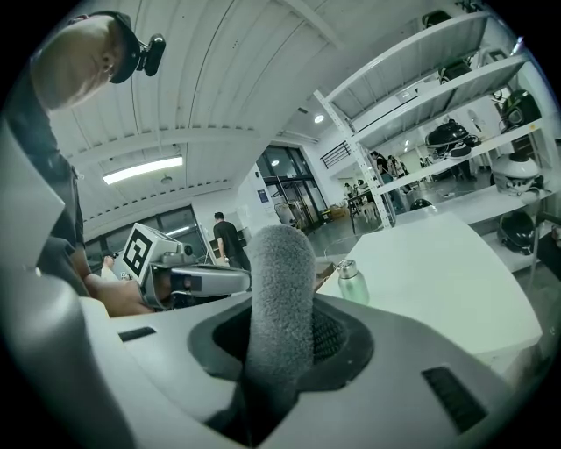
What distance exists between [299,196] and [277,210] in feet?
4.471

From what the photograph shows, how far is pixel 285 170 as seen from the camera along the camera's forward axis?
540.6 centimetres

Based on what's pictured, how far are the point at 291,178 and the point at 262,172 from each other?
4.123 feet

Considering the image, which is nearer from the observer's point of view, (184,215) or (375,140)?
(375,140)

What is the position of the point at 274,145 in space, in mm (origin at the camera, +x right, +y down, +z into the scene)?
(-362, -3624, 5474)

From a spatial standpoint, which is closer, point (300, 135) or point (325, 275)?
point (325, 275)

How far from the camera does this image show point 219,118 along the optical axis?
1.552 metres

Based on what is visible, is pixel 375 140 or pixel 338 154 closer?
pixel 375 140

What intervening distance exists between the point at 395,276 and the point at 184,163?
3118 mm

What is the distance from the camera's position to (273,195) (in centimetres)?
476.2

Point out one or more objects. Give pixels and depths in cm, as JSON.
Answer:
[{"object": "grey cloth", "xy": [278, 299], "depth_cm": 6.4}]

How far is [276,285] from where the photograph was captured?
68mm

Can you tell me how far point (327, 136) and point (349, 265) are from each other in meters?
7.427

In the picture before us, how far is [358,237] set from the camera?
227.8 centimetres

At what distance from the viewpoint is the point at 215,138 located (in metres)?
1.705

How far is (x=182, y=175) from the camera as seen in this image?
2354mm

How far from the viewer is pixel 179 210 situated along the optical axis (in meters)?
3.027

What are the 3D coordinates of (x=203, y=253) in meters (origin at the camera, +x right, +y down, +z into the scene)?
(-2.059, 0.756, 3.116)
